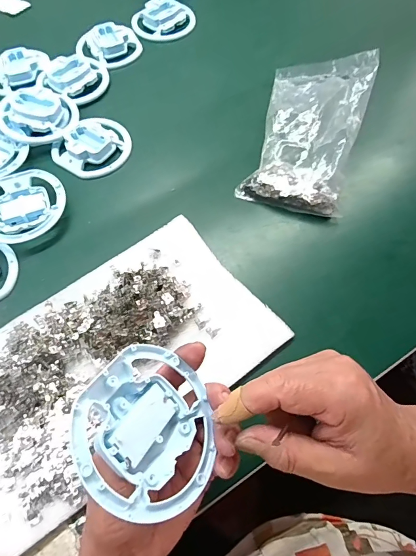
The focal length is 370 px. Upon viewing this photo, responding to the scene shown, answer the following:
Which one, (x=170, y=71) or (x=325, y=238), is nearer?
(x=325, y=238)

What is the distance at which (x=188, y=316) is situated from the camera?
0.378 m

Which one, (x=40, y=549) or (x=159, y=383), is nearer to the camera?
(x=159, y=383)

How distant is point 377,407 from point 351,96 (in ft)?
1.298

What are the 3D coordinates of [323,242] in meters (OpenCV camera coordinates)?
(0.134, -0.041, 0.438)

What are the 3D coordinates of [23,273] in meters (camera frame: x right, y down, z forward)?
(-0.211, -0.005, 0.412)

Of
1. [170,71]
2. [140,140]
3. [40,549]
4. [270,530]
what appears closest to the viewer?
[40,549]

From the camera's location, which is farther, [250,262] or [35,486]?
[250,262]

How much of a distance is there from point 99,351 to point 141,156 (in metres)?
0.281

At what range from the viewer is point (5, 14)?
2.147 ft

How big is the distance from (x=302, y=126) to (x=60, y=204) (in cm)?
31.3

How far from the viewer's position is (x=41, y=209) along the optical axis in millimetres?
439

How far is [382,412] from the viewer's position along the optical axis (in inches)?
8.75

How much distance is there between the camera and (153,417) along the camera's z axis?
0.249 meters

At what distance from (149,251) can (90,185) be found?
133 mm

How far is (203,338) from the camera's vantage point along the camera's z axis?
366 millimetres

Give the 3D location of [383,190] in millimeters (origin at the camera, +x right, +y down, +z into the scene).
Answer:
(214, -107, 467)

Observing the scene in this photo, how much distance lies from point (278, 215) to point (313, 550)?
355 mm

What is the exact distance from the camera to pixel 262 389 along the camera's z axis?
8.57 inches

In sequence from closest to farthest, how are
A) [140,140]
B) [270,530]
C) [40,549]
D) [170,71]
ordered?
[40,549]
[270,530]
[140,140]
[170,71]

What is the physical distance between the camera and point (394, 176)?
1.586 feet

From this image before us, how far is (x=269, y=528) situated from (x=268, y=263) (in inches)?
11.57

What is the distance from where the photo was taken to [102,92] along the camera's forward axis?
558 mm
